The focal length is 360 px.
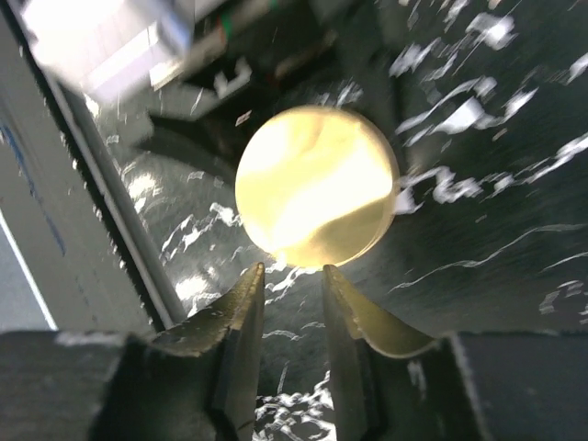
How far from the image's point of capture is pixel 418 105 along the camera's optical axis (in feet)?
0.724

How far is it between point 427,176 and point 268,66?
4.61 inches

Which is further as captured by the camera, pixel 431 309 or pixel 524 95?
pixel 431 309

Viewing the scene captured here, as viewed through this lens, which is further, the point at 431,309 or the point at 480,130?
the point at 431,309

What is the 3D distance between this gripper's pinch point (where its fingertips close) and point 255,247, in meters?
0.131

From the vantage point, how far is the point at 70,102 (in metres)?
0.321

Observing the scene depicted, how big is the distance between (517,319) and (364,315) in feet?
0.596

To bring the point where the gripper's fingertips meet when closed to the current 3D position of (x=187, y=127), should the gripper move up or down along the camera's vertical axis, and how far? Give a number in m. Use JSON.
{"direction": "up", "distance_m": 0.071}

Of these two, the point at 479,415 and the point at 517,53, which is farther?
the point at 517,53

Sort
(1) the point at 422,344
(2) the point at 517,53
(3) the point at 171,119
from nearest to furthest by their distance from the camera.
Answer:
1. (1) the point at 422,344
2. (3) the point at 171,119
3. (2) the point at 517,53

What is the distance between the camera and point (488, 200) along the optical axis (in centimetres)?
21.6

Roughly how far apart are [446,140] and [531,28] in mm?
71

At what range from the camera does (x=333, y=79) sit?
0.236 meters

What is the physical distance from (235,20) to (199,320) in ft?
0.390

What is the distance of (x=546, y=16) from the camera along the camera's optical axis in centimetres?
19.2

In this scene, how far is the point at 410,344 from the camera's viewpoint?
0.226 ft

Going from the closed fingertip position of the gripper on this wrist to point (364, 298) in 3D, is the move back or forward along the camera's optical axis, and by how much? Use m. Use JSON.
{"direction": "back", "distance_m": 0.044}

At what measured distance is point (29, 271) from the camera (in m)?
0.365

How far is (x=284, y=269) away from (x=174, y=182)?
0.378ft

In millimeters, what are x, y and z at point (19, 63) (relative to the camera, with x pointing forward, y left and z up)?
(325, 253, 146)

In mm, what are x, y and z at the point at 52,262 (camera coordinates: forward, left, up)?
(352, 242, -37)

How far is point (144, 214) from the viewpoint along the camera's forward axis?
1.010 feet

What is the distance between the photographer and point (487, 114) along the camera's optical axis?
0.209 m

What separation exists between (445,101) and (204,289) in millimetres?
226

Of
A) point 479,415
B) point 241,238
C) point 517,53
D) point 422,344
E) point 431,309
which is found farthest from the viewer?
point 241,238

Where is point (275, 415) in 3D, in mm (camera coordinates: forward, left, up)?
(297, 19, -159)

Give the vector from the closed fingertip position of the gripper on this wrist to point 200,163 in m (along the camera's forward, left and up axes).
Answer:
(0.051, 0.052, 0.053)
